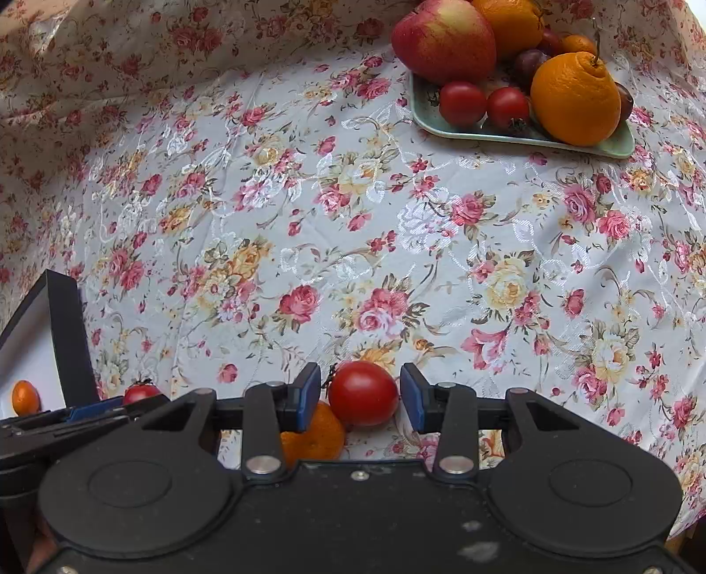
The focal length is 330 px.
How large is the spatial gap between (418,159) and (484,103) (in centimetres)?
6.1

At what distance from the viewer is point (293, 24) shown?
8.69 inches

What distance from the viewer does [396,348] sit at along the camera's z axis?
0.580 feet

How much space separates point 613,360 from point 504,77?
22.5 centimetres

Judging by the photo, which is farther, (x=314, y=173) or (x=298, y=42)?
(x=298, y=42)

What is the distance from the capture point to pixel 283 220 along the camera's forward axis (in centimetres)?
20.7

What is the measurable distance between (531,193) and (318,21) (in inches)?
9.10

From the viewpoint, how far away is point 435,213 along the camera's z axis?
192mm

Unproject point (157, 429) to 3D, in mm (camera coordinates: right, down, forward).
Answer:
(-51, 35, 65)

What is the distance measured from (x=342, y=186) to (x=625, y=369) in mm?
216

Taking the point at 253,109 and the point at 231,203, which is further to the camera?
the point at 253,109

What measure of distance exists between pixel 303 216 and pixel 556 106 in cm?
18.1

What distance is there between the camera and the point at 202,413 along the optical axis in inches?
2.86

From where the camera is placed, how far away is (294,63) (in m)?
0.25

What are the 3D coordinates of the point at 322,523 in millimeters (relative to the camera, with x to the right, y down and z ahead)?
(-6, 37, 43)

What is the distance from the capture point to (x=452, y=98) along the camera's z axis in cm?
18.3

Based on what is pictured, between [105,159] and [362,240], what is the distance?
1.077ft

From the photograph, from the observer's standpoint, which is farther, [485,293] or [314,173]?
[314,173]

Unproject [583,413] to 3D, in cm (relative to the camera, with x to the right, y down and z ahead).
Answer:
(12.7, 7.1, 15.0)

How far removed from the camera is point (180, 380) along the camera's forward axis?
192 millimetres

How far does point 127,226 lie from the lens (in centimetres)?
23.5
